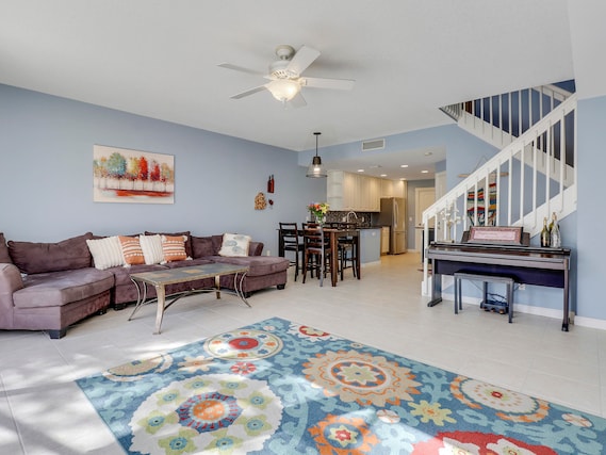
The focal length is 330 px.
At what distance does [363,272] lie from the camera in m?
6.62

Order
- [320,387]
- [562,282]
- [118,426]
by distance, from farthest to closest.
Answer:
[562,282]
[320,387]
[118,426]

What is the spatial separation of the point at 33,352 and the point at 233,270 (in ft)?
6.21

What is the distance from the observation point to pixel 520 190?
14.0ft

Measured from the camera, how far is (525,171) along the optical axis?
4.45 metres

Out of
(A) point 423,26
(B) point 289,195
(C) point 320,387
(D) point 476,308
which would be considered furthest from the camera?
(B) point 289,195

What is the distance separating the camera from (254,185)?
647cm

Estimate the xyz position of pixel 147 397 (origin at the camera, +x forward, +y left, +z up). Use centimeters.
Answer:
(192, 93, -102)

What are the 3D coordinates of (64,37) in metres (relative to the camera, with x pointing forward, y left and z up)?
(2.66, 2.01, 1.59)

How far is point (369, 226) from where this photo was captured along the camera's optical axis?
336 inches

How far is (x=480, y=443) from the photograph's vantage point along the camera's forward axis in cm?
161

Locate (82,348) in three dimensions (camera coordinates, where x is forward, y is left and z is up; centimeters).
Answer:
(262, 182, -100)

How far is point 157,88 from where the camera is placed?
150 inches

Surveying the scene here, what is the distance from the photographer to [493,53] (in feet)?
10.1

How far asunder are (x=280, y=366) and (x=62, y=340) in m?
1.99

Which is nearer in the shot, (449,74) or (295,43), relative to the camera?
(295,43)

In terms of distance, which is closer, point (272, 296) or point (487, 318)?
point (487, 318)

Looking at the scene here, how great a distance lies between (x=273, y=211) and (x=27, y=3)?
16.5 feet

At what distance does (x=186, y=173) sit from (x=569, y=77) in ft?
16.7

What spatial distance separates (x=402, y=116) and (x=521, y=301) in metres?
2.90

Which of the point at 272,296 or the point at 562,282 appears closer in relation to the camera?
the point at 562,282

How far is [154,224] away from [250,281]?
73.1 inches

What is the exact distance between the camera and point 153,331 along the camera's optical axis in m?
3.00
